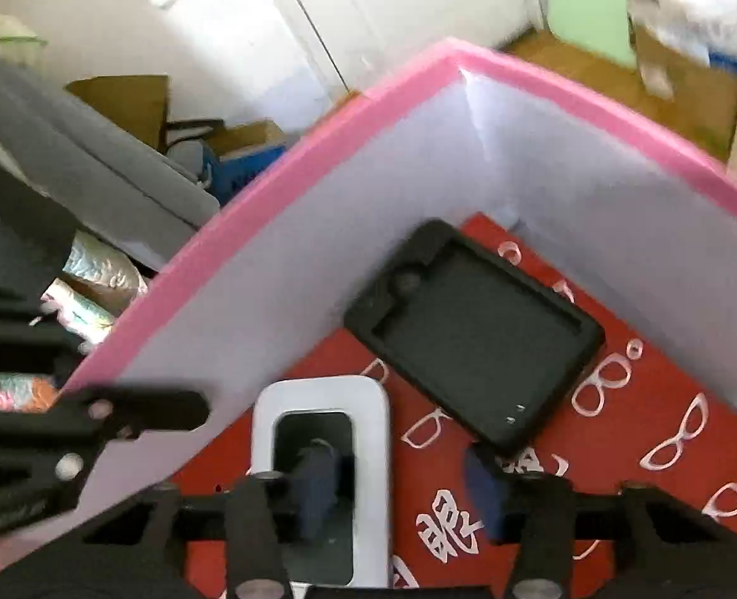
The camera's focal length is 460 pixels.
1. Of the surface at (221, 522) and the surface at (130, 272), which one is farther from the camera?
The surface at (130, 272)
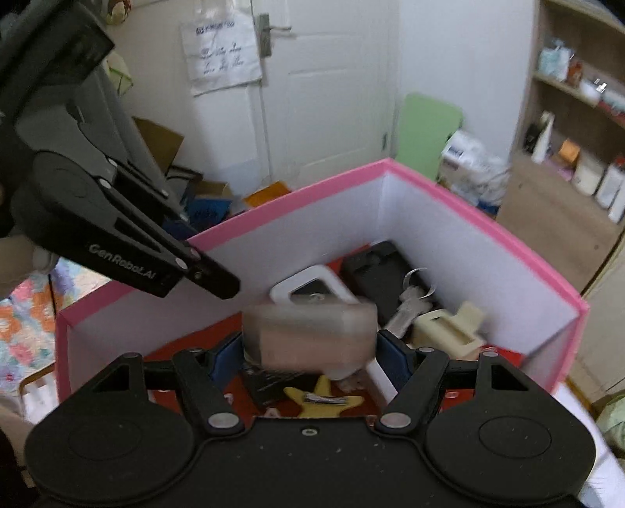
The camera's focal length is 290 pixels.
2. Of the surface at (368, 215) and the surface at (236, 207), which one is farther from the camera?
The surface at (236, 207)
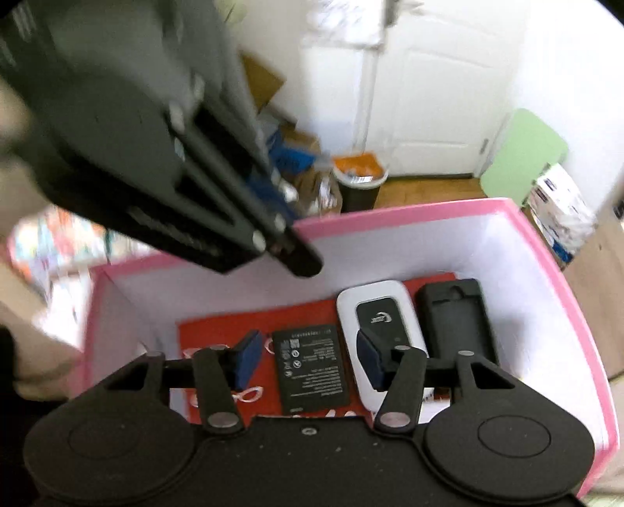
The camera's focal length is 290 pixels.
3. Of the surface at (417, 133) and the surface at (245, 369), which one is farther from the camera?
The surface at (417, 133)
